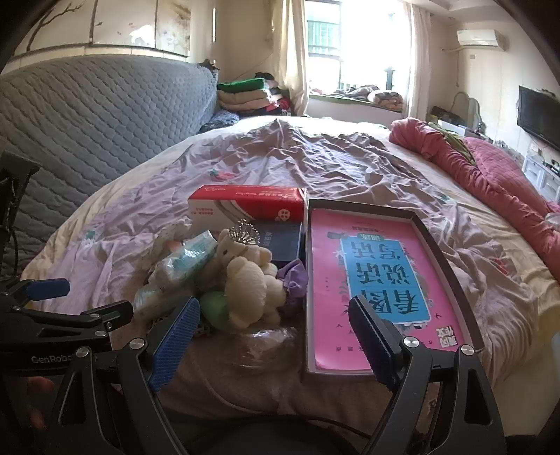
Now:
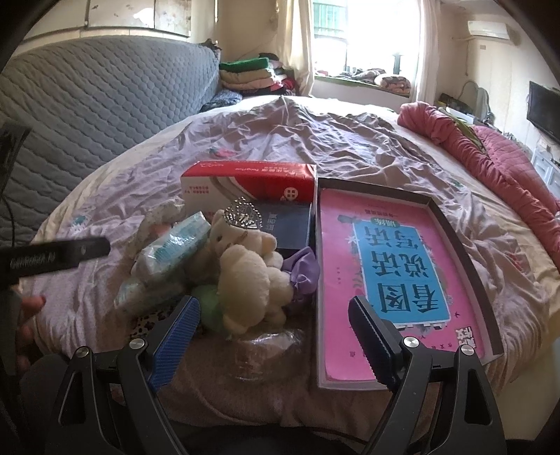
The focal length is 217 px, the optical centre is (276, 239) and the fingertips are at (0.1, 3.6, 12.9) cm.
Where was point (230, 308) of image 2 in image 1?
[235, 308]
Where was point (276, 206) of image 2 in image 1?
[271, 225]
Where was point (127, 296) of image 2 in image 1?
[145, 301]
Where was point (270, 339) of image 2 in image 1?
[267, 334]
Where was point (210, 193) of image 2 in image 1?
[214, 214]
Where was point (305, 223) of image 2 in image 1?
[296, 239]
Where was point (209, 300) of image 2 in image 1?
[217, 302]
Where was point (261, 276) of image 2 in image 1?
[260, 282]
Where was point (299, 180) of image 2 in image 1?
[291, 202]
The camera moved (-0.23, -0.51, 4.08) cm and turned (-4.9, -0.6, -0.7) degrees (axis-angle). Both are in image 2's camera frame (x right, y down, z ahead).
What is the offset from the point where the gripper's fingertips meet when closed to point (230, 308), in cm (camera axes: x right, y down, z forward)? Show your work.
Match in image 1: (235, 308)
Lens distortion: small
Corrected for the turn = (235, 308) rotated by (4.9, 0.6, 0.7) degrees = (238, 287)
Parallax in y = 287 - 308 = -21 px
Pixels from centre = 287 - 239 = 48 px
Depth = (focal length · move down - pixels from centre · move ahead) / parallax = (217 · (-0.51) - 48 · 4.08) / (-21) = (-110.67 - 195.84) / (-21) = -306.51 / (-21) = 14.6 cm
Right of the camera ≈ -3.2 cm
Down from the camera ≈ 4.9 cm
Offset = (right, down, depth) - fingertips = (-3.2, 4.9, 14.6) - (0.1, 3.6, 12.9) = (-3.3, 1.3, 1.7) cm
Between the fingers? maybe
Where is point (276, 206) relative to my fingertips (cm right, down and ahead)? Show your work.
Match in image 1: (271, 225)
Lens distortion: small
Corrected for the turn = (271, 225) rotated by (4.9, 0.6, 0.7) degrees = (274, 206)
Parallax in x = 274 - 276 = -2 px, too small to triangulate
Depth by eye ≈ 24.1 cm
Right of the camera = (x - centre x) · depth / focal length = (276 - 276) · 24.1 / 217 = 0.0 cm
Down from the camera = (y - centre y) · depth / focal length = (206 - 239) · 24.1 / 217 = -3.7 cm
Offset = (right, down, depth) - fingertips = (0.0, -3.7, 24.1) - (0.1, 3.6, 12.9) = (-0.1, -7.3, 11.2) cm
Between the fingers? no
